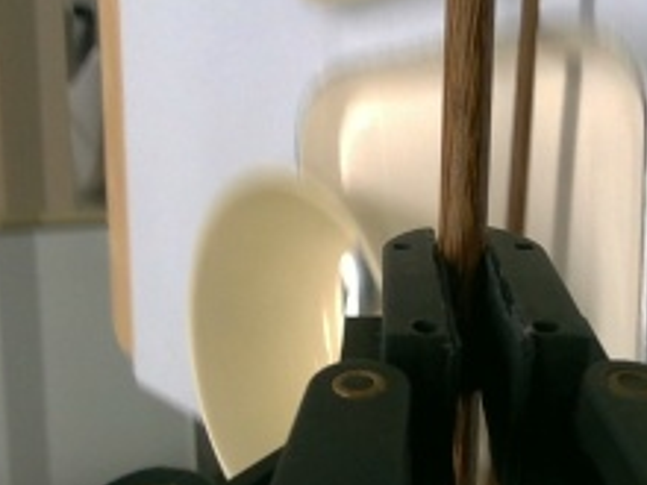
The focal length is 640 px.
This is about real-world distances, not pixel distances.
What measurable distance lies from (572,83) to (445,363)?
13.9cm

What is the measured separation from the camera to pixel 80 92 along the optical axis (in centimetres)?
186.0

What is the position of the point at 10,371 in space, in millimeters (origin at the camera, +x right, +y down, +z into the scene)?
(-620, 259, 1346)

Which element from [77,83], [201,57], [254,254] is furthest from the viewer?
[77,83]

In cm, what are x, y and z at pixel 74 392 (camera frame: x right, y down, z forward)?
(-52.4, 32.1, 142.4)

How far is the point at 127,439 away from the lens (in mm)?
1500

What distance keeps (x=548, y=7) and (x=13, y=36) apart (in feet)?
4.648

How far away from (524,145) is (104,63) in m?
0.419

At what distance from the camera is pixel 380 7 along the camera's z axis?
248 mm

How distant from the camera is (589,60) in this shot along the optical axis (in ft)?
0.589

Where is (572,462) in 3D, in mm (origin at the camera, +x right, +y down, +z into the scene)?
(30, 26, 73)

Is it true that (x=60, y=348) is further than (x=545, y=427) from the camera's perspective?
Yes

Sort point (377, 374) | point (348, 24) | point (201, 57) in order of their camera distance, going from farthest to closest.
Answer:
1. point (201, 57)
2. point (348, 24)
3. point (377, 374)

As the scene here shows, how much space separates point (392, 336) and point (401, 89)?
180 millimetres

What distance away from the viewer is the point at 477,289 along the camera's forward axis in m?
0.096

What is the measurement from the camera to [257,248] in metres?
0.238

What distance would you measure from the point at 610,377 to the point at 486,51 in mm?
46

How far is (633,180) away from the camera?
6.83 inches

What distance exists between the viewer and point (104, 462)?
1468mm

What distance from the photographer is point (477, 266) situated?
0.315ft

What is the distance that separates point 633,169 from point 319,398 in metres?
0.141

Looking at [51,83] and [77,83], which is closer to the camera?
[51,83]
